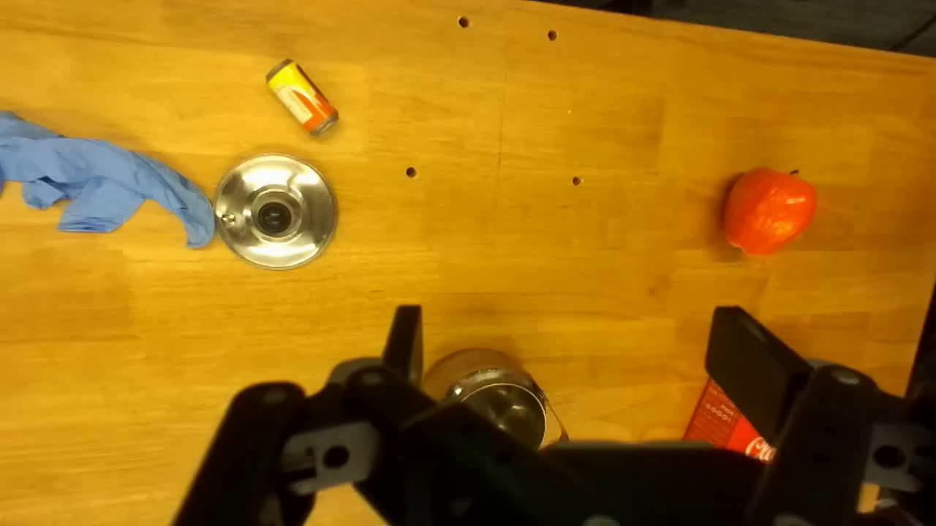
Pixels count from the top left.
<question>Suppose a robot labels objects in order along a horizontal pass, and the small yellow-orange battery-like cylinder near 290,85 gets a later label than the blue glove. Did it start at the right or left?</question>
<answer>Left</answer>
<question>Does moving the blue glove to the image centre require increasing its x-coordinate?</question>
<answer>Yes</answer>
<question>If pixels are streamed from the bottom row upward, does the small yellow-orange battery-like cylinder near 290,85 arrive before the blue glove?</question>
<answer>No</answer>
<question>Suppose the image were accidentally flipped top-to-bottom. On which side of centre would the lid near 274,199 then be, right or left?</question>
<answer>Left</answer>
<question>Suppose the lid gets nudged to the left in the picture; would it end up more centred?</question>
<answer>No</answer>
